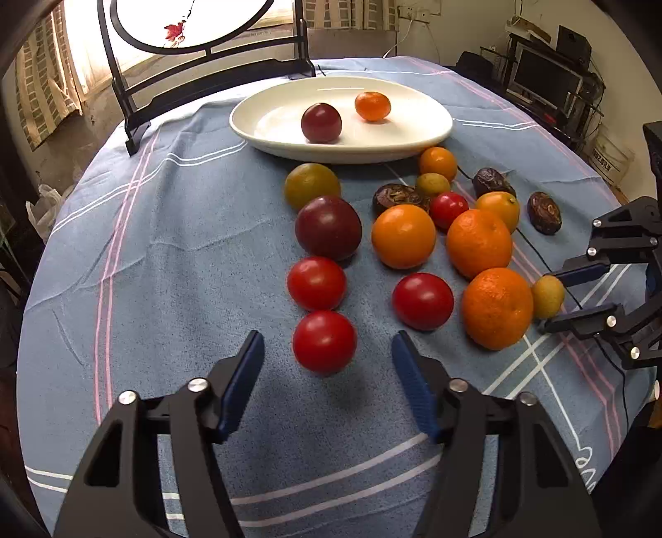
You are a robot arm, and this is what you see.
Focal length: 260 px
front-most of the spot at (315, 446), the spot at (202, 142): The spot at (315, 446)
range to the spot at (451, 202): 15 centimetres
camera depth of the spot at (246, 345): 10 centimetres
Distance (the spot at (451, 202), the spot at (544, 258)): 10 centimetres
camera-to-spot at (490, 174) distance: 17 centimetres
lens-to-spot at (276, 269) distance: 15 centimetres
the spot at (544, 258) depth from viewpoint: 16 centimetres
